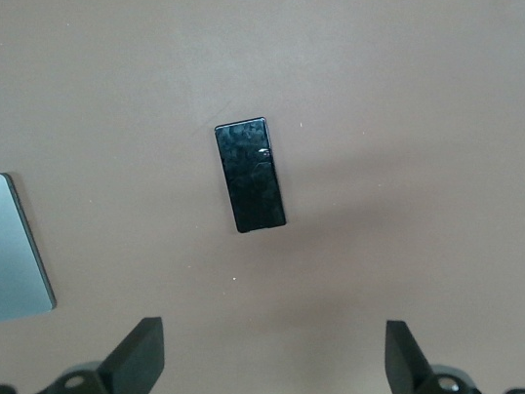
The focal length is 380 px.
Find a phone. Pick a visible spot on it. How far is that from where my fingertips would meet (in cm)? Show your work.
Where the fingertips would meet: at (278, 329), depth: about 16.4 cm
Phone: at (243, 140), depth: about 52.9 cm
Ahead = object depth - fingertip depth = 52.9 - 16.4 = 36.5 cm
Right of the fingertips: about -7.3 cm
Down from the fingertips: about -13.1 cm
Straight-line distance = sqrt(ahead^2 + right^2 + down^2) = sqrt(36.5^2 + (-7.3)^2 + (-13.1)^2) = 39.5 cm
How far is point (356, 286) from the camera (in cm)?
58.6
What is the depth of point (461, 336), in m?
0.615
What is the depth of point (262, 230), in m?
0.560
